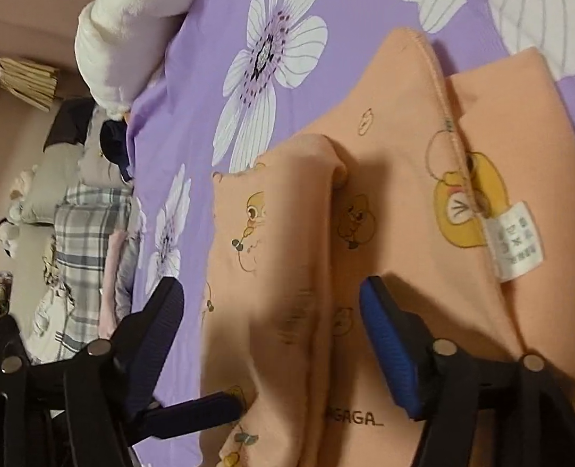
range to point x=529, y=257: 75 millimetres
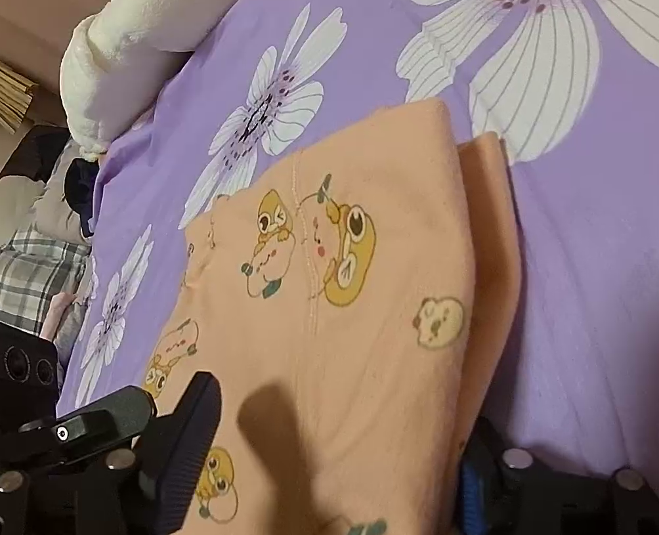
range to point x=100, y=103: 533 millimetres
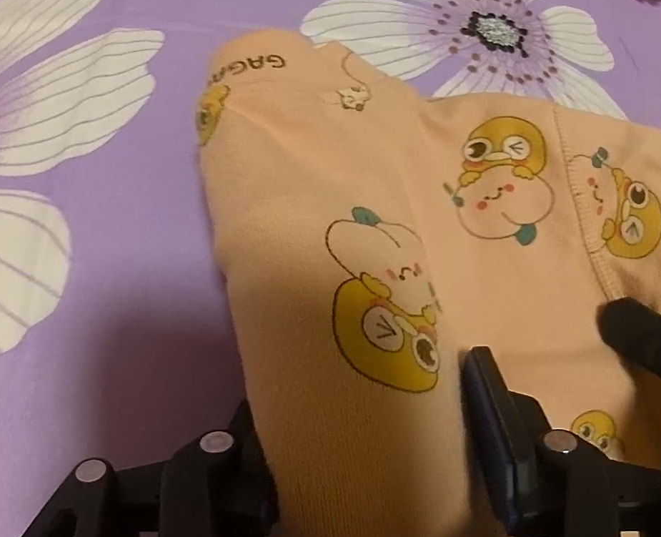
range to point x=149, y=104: 158 millimetres
